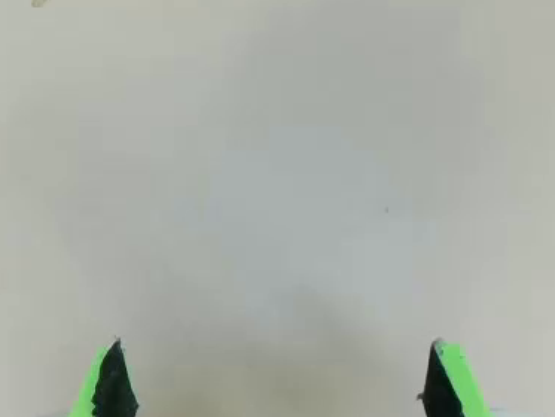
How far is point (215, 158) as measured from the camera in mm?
258

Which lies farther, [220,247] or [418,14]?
[418,14]

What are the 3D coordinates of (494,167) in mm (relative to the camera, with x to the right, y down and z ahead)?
(120, -22, 281)

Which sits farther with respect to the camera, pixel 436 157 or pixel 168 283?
pixel 436 157

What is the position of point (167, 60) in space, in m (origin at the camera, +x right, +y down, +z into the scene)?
(-0.056, -0.075, 0.262)

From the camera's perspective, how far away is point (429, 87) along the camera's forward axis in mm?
282

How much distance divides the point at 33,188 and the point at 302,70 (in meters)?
0.148

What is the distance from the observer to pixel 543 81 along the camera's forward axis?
29.6 centimetres

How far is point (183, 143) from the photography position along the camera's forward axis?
0.257m

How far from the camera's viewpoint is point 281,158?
10.36 inches

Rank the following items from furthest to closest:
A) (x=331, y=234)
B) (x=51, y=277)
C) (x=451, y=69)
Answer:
(x=451, y=69) > (x=331, y=234) > (x=51, y=277)

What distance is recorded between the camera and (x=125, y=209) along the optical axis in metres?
0.248

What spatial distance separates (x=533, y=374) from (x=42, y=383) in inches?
10.05

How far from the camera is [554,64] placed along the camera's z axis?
29.9cm

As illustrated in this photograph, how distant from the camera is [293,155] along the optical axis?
264 millimetres

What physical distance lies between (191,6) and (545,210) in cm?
22.6

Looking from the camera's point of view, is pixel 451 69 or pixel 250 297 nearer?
pixel 250 297

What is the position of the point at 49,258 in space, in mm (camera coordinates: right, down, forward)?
(-107, 24, 239)

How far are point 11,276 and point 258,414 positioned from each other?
13.5 centimetres

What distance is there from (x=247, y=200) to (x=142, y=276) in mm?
62

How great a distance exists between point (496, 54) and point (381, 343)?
7.05 inches

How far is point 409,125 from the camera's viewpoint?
0.277m

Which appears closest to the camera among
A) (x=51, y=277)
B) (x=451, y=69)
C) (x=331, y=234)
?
(x=51, y=277)
